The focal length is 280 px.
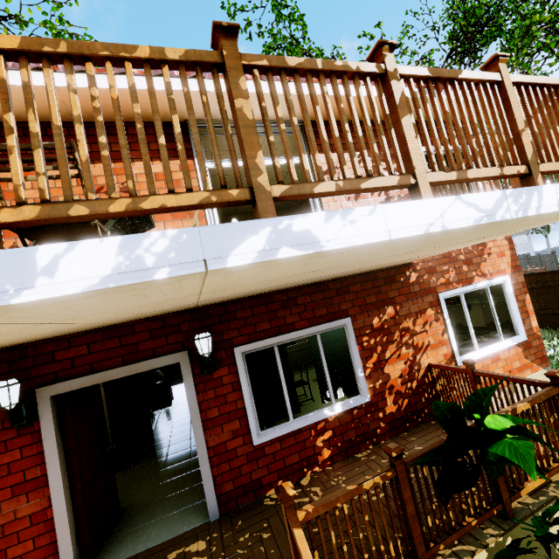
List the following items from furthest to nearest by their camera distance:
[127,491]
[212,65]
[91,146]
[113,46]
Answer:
[127,491] > [91,146] > [212,65] > [113,46]

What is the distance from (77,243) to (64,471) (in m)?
3.80

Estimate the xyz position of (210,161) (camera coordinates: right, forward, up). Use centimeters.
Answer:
(-110, 448, 190)

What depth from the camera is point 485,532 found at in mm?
2707

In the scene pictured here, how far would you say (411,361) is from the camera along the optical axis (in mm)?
5000

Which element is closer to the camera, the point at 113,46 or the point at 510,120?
the point at 113,46

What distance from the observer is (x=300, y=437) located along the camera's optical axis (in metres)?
4.21

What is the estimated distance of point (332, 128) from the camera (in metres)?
1.64

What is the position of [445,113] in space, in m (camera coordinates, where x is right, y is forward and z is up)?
(1.16, 1.95, 1.15)

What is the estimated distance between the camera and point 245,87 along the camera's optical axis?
1.47m

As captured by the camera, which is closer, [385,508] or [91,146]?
[385,508]

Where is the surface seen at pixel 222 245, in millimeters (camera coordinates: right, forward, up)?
(-257, 1254, 151)

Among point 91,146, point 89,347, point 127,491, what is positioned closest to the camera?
point 89,347

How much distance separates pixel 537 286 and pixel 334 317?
34.7ft

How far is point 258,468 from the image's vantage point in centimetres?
398

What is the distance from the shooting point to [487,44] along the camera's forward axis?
11594mm

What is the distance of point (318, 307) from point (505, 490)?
295 centimetres

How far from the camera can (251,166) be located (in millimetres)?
1414

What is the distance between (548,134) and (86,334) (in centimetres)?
523

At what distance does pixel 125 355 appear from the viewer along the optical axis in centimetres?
370

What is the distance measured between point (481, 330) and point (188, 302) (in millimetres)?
7148

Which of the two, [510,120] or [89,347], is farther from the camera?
[89,347]

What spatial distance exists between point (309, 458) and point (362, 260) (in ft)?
11.0
